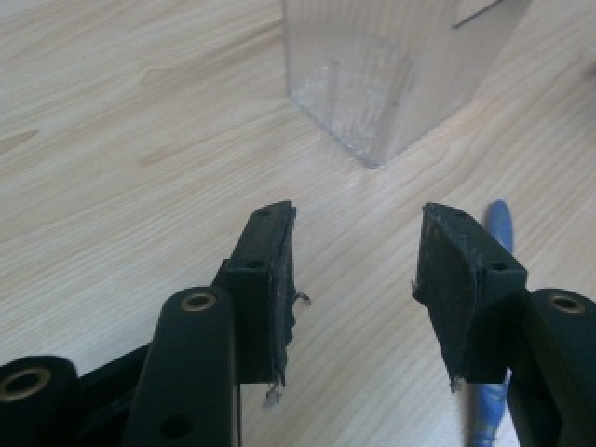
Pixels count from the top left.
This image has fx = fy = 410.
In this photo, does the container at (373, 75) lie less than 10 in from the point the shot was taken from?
Yes
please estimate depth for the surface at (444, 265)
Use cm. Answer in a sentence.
The surface at (444, 265) lies at roughly 8.9 cm from the camera.
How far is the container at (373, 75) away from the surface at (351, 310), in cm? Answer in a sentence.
From the container at (373, 75) to the surface at (351, 310) it is 10.9 cm.
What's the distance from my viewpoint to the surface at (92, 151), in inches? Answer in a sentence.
The surface at (92, 151) is at a depth of 9.0 in.
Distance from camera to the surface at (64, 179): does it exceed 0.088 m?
Yes
